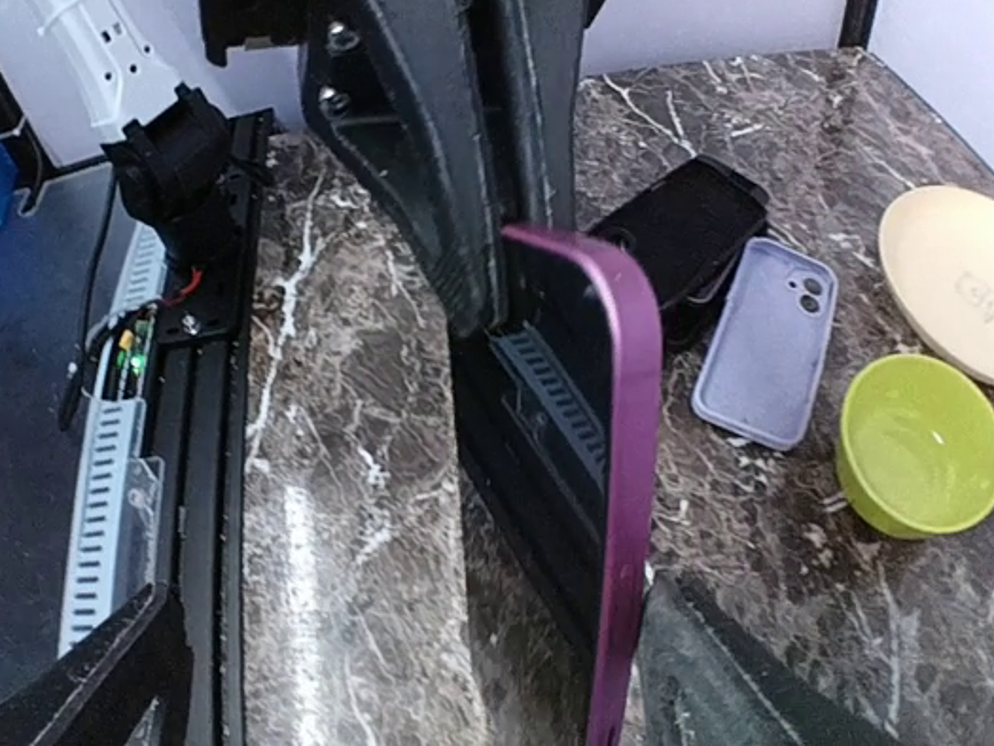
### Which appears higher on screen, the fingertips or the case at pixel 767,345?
the case at pixel 767,345

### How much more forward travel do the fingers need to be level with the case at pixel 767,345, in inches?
~10.6 inches

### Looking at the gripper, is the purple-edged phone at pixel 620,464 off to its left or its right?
right

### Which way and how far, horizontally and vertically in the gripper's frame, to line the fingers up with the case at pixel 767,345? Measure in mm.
230 millimeters to the right, 109 millimeters down

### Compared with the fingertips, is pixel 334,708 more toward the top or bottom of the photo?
bottom

